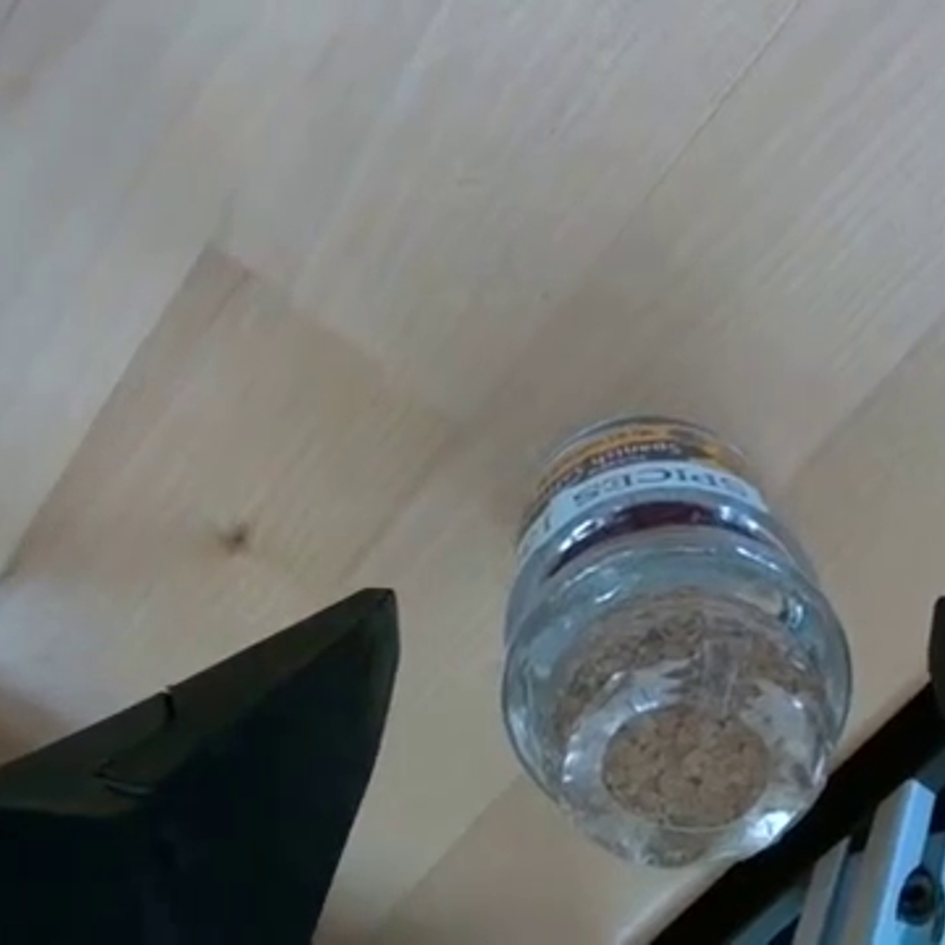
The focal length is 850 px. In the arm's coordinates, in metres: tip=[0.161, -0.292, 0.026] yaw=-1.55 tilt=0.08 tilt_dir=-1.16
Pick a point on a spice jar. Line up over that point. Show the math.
Spice jar: at (675, 652)
Where the gripper would land: (661, 628)
Error right in the image ≈ -0.002 m
Error up in the image ≈ 0.010 m (as if seen from straight overhead; perspective puts the point's pixel below the landing spot)
Image right, in the arm's axes = (cos(yaw), sin(yaw)) = (cos(-1.55), sin(-1.55)) = (0.021, -1.000)
Image up, in the arm's axes = (-sin(yaw), cos(yaw)) = (1.000, 0.021)
Move = error right · image right + error up · image up = -0.002 · (0.021, -1.000) + 0.010 · (1.000, 0.021) = (0.010, 0.002) m
New position = tip + move = (0.161, -0.292) + (0.010, 0.002) = (0.171, -0.290) m
Length of the move = √(0.010² + 0.002²) = 0.010 m
Lined up to begin with (within 0.02 m)? 0.010 < 0.02, so yes
